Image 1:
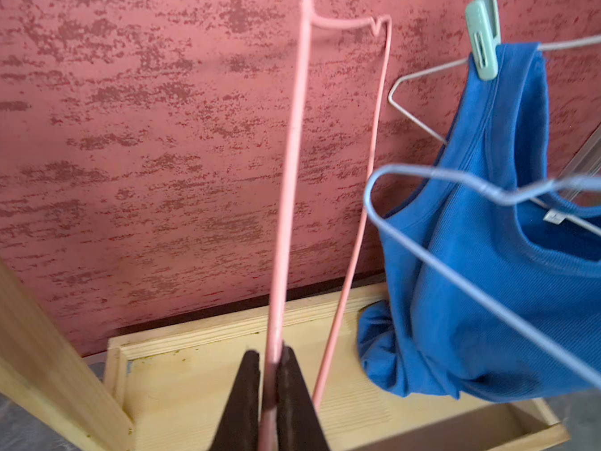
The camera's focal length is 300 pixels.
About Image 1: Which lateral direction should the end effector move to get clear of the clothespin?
Left

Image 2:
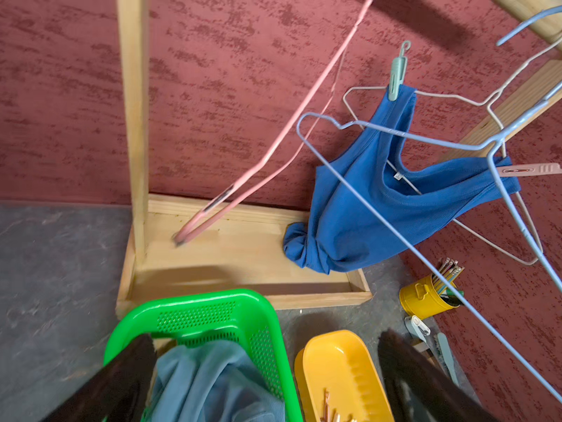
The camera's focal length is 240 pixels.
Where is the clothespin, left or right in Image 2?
Right

